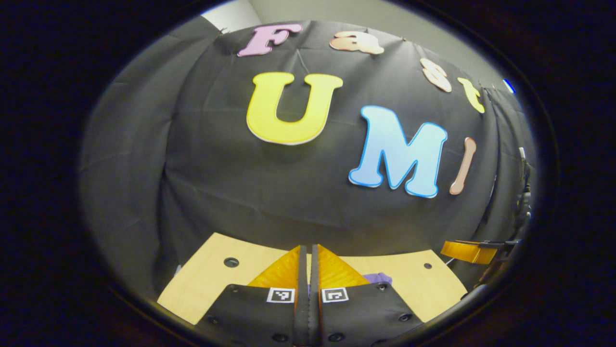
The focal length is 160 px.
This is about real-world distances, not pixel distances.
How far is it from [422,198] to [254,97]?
759 mm

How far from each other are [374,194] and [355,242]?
23.2cm

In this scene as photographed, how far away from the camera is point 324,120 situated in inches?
17.29

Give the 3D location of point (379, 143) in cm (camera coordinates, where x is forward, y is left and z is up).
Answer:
(45.6, -24.0, 12.6)

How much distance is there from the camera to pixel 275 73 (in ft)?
1.346

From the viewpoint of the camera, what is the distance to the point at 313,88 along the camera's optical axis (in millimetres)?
421

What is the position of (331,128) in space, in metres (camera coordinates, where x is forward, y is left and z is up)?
(0.455, -0.076, 0.172)

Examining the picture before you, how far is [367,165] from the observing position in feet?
1.544

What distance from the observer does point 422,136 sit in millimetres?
442

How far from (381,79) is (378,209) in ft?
1.808

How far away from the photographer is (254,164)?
0.480 m

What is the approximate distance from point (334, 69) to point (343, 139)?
0.981ft

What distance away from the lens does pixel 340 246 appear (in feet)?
1.791

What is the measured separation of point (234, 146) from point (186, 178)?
293 mm

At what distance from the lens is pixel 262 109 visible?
43.6 centimetres

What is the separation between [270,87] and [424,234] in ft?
3.155

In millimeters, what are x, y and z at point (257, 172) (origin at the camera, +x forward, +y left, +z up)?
(486, 161, 16)

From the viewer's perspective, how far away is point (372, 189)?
0.488 meters
